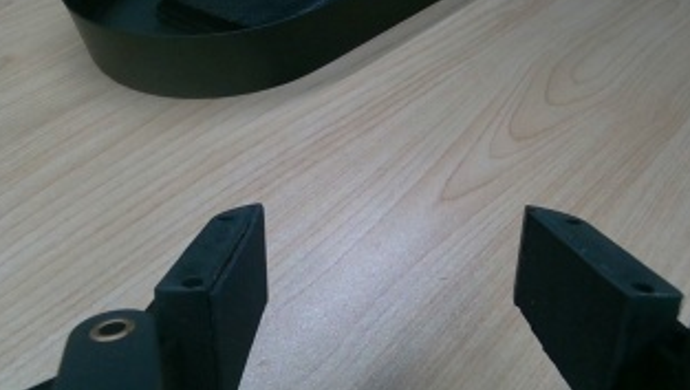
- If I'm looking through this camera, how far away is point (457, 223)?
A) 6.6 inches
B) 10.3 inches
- A
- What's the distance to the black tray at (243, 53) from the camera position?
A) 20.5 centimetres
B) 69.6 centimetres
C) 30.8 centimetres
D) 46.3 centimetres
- A
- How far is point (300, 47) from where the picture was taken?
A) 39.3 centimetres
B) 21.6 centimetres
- B
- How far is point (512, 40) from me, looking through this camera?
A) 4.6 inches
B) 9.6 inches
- B
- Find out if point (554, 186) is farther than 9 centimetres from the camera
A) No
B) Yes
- B
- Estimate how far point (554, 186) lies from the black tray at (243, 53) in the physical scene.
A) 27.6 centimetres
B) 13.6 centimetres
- B
